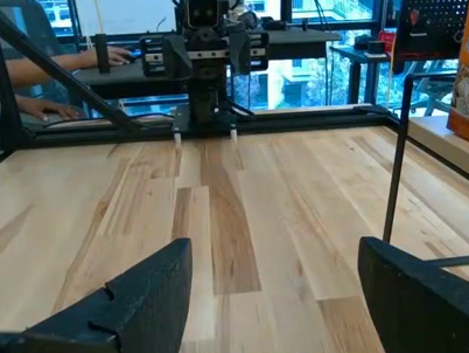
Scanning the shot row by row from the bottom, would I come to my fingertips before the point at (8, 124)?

Yes.

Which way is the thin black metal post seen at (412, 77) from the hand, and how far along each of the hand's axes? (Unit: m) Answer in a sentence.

Move 0.11 m right, 0.03 m up and 0.20 m forward.

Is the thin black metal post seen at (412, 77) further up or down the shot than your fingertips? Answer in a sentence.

The thin black metal post seen at (412, 77) is further up in the shot.

